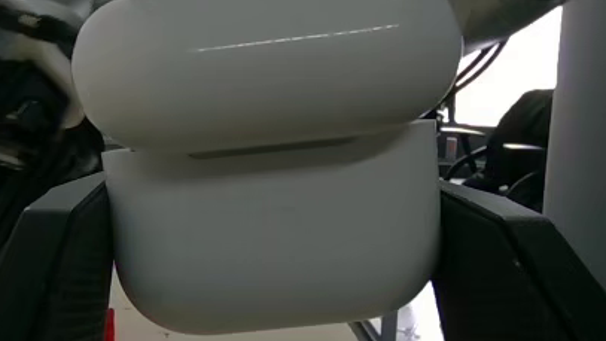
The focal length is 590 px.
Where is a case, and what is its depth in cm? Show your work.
Position in the image: (268, 170)
Edges: (116, 248), (439, 216)
Span in pixels = sqrt((439 - 116)**2 + (248 - 216)**2) = 325 px
True span ~ 4.9 cm
Depth = focal length * true span / span in pixels = 590 * 4.9 / 325 = 8.9 cm
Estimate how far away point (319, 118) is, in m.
0.078
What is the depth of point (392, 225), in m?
0.085
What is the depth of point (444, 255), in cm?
9.2
